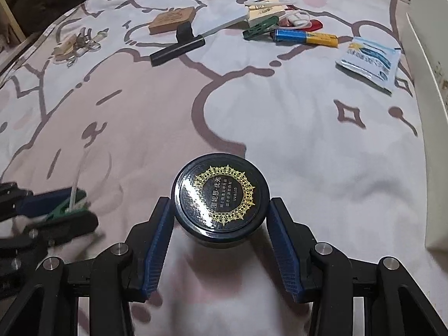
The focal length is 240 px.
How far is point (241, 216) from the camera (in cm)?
10.7
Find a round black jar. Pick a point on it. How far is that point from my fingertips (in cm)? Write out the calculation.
Where the fingertips would meet: at (223, 208), depth ≈ 12.9 cm
Round black jar: at (220, 197), depth ≈ 11.1 cm
Ahead = object depth − fingertip depth = 11.1 − 12.9 = -1.8 cm
Right of the fingertips ≈ -0.2 cm
Down from the fingertips ≈ -1.1 cm
Straight-line distance = √(ahead² + right² + down²) = √((-1.8)² + (-0.2)² + (-1.1)²) = 2.1 cm
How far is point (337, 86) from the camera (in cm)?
20.8
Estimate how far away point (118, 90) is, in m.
0.275
